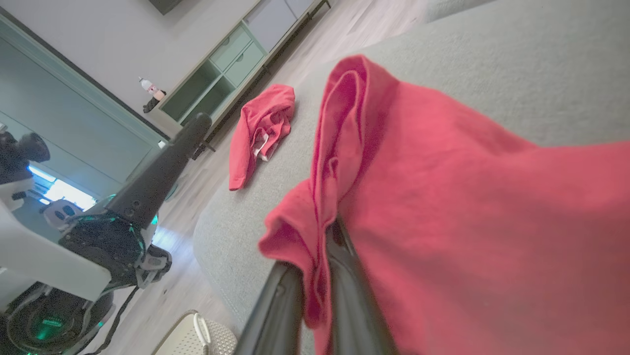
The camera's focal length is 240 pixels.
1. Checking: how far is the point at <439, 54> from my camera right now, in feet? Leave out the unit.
0.9
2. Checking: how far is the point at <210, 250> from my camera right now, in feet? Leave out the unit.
1.2
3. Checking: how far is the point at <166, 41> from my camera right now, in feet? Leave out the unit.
6.4
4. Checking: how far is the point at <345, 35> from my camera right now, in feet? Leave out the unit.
5.5
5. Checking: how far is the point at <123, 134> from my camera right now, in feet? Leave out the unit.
8.5
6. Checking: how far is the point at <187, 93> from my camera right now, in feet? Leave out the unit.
6.4
